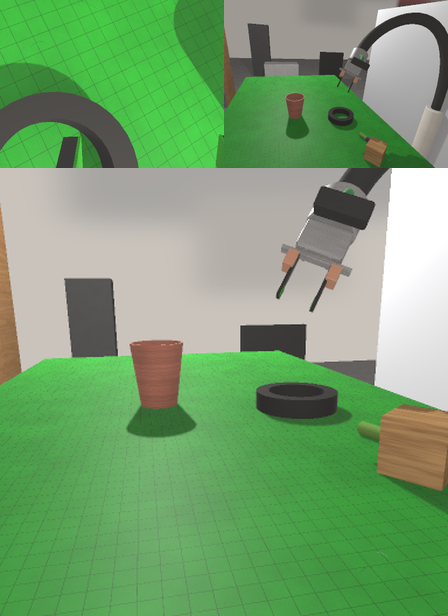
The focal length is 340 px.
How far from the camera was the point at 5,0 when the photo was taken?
23.9cm

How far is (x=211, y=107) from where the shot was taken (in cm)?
28.4

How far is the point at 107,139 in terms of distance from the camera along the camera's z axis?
8.73 inches

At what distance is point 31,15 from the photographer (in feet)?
0.80

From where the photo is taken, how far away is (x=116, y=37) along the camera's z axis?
0.27m

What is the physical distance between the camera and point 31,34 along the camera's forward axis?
0.24m

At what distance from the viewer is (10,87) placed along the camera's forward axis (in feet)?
0.76
